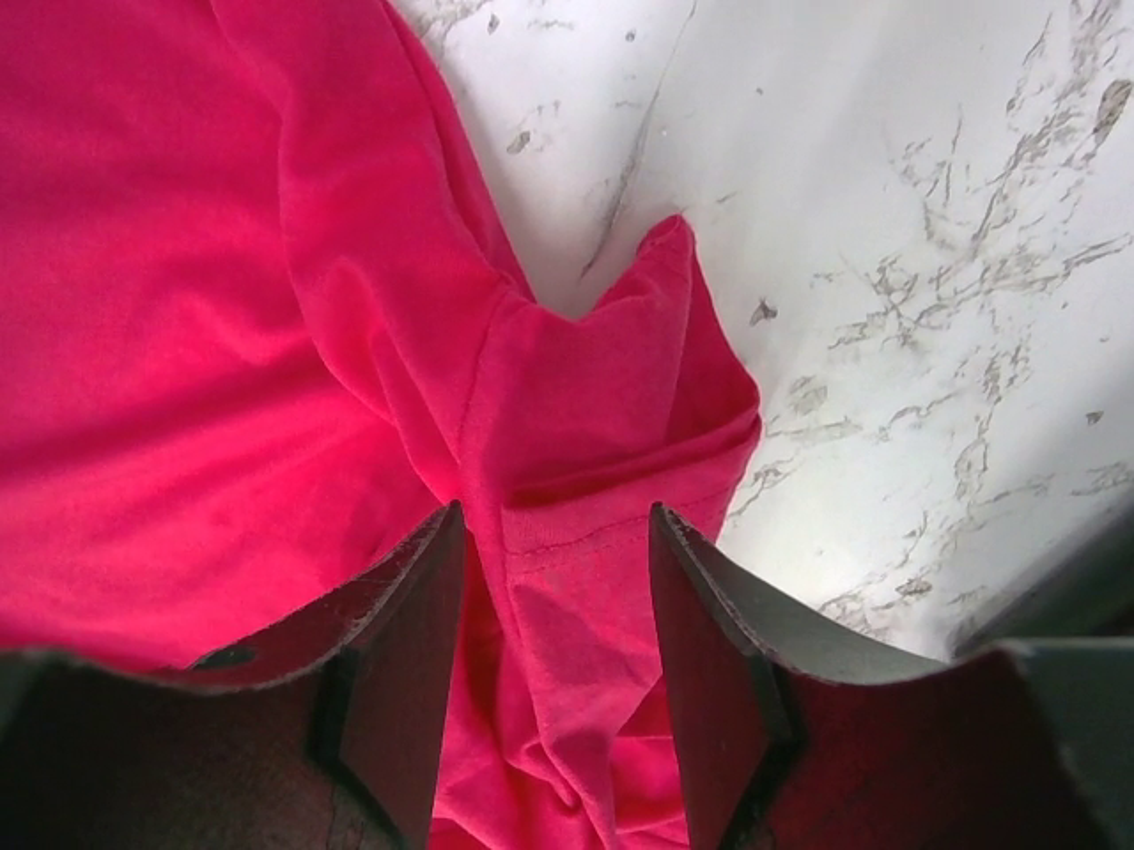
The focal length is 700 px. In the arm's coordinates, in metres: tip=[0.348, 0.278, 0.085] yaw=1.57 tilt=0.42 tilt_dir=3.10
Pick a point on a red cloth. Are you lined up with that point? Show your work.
Red cloth: at (277, 340)
Going straight down, the gripper lands at: (553, 471)
Gap right in the picture ≈ -0.078 m
Gap up in the picture ≈ 0.020 m
Picture right, in the arm's axes = (cos(yaw), sin(yaw)) = (cos(1.57), sin(1.57)) = (0.001, 1.000)
Picture up, in the arm's axes = (-sin(yaw), cos(yaw)) = (-1.000, 0.001)
Move = gap right × picture right + gap up × picture up = -0.078 × (0.001, 1.000) + 0.020 × (-1.000, 0.001) = (-0.020, -0.078) m
Target = tip + move = (0.348, 0.278) + (-0.020, -0.078) = (0.328, 0.200) m
Distance to move = √((-0.020)² + (-0.078)²) = 0.081 m
Lined up (within 0.02 m)? 0.081 ≥ 0.02, so no
